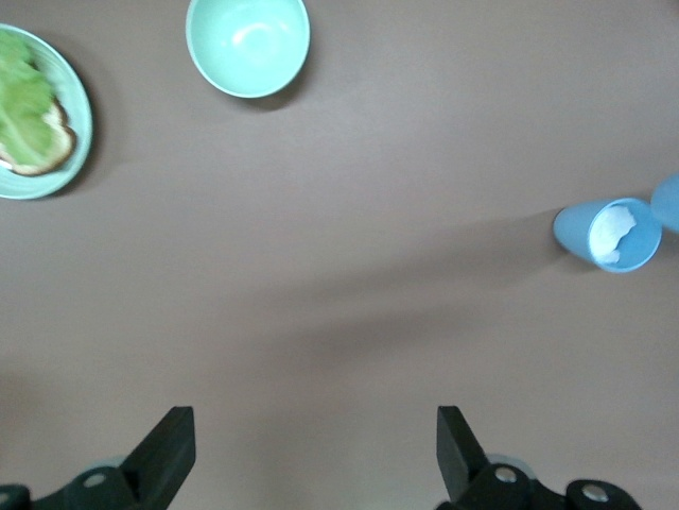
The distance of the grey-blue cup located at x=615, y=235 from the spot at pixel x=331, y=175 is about 34.1 centimeters.
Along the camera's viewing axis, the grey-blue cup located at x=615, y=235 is 46.4 centimeters out.
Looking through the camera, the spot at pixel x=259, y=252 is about 54.6 centimeters away.
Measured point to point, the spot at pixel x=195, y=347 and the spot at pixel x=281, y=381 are 12.9 centimeters apart.
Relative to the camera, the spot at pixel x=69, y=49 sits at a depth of 50.3 centimeters.
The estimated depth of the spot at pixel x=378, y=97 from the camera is 50.8 centimeters.
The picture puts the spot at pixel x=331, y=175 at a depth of 52.7 centimeters.
